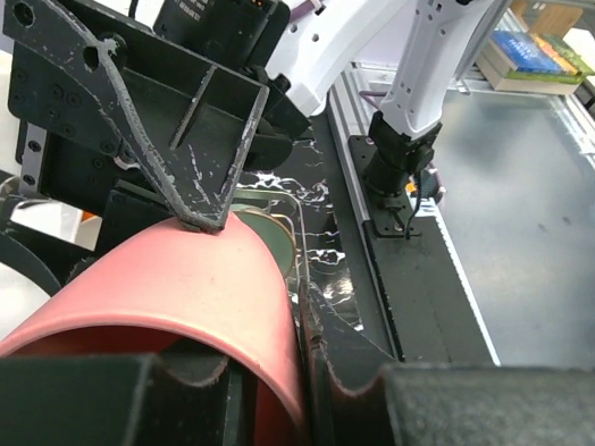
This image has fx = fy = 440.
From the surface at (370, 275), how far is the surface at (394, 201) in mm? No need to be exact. 130
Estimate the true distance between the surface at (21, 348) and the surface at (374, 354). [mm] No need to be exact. 71
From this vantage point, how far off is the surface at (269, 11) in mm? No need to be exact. 247
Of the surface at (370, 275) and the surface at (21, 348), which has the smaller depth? surface at (21, 348)
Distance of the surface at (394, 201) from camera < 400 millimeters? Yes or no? no
